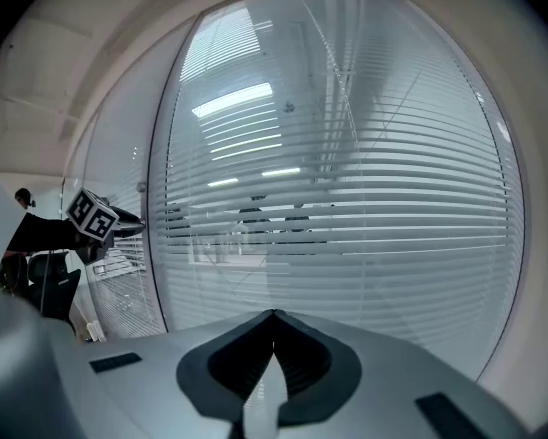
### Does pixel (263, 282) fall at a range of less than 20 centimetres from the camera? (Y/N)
N

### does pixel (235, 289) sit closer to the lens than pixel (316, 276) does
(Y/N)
N

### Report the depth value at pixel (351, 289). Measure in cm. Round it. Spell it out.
Twenty-three centimetres

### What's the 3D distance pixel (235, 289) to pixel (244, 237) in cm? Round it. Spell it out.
Eleven centimetres

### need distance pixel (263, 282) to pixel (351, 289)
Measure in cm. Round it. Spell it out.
Sixteen centimetres

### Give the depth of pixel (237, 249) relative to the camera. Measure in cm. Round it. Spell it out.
Twenty-nine centimetres

